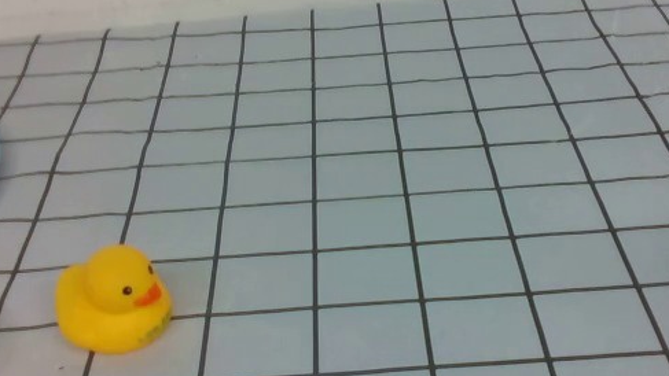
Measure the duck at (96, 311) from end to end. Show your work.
Actual span ≈ 4.2 cm
Edges: (62, 331), (158, 277)
Span in the image = √((158 − 62)² + (331 − 277)²) = 110 px
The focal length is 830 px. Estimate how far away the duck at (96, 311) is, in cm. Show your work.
Depth = focal length × actual span ÷ span in the image = 830 × 4.2 ÷ 110 = 31.7 cm
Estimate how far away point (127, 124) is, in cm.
45.5
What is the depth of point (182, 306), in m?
0.352
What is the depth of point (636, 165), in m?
0.418
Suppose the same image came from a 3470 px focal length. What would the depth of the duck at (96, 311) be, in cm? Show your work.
Depth = focal length × actual span ÷ span in the image = 3470 × 4.2 ÷ 110 = 132.5 cm
